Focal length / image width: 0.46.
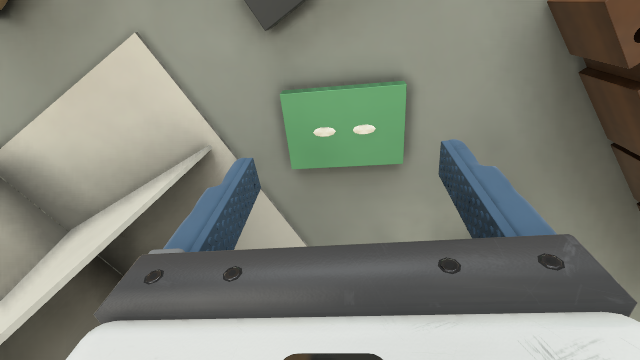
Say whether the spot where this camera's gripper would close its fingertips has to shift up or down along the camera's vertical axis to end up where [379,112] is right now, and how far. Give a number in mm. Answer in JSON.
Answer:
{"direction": "up", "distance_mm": 37}

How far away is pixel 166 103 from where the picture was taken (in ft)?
0.703

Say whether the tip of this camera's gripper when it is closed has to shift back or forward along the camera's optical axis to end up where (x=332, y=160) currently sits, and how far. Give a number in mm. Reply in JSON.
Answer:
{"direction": "forward", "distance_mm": 57}

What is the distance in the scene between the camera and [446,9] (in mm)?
176

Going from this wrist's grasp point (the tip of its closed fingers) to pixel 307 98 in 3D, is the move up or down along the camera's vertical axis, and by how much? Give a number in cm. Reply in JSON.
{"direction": "up", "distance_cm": 4.5}

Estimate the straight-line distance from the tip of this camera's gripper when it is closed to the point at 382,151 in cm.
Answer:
6.0

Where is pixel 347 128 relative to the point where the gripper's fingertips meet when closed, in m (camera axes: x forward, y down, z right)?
(0.043, -0.027, 0.005)

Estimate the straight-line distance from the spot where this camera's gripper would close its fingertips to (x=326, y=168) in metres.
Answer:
0.072

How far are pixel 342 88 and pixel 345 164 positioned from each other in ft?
0.177

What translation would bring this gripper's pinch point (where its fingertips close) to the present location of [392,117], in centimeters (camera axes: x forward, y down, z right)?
(3.7, -3.3, 3.4)

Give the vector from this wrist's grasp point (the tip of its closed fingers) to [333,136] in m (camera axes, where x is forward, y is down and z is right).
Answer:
(0.047, -0.022, -0.004)

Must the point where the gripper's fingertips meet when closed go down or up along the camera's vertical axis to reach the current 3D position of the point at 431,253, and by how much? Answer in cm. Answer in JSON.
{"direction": "down", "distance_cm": 2.5}

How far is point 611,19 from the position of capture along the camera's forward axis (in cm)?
13.5

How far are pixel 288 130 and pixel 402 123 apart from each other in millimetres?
77

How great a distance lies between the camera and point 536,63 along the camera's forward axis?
0.187 m

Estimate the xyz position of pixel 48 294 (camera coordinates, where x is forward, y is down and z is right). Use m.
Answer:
(0.136, 0.051, -0.121)

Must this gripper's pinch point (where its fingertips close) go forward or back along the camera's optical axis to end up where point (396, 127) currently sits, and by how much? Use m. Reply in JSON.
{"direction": "forward", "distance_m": 0.040}

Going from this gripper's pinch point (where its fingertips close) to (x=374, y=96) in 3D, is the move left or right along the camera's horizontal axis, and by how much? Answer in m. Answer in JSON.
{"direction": "right", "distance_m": 0.021}

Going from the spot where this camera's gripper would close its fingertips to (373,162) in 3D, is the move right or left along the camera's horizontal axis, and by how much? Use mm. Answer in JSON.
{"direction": "right", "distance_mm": 25}

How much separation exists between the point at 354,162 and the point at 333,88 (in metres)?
0.054
